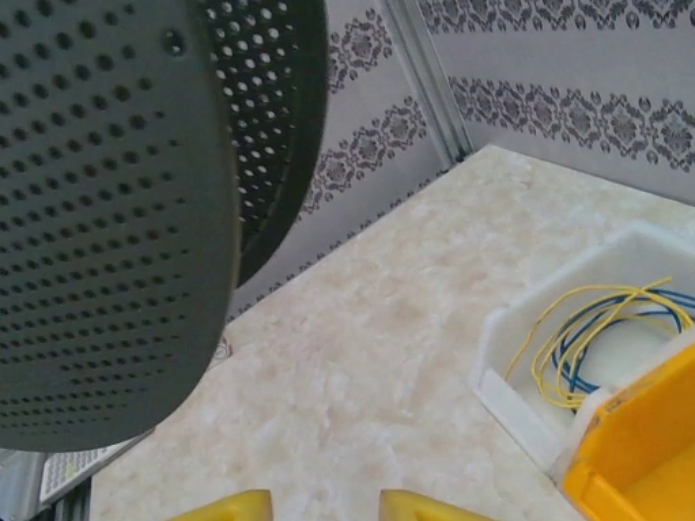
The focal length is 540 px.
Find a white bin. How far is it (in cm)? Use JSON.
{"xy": [642, 255], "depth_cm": 40.6}
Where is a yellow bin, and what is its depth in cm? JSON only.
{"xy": [633, 479], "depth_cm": 34.5}
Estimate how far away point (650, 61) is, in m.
0.452
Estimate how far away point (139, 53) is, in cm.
7.7
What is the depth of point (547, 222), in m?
0.591
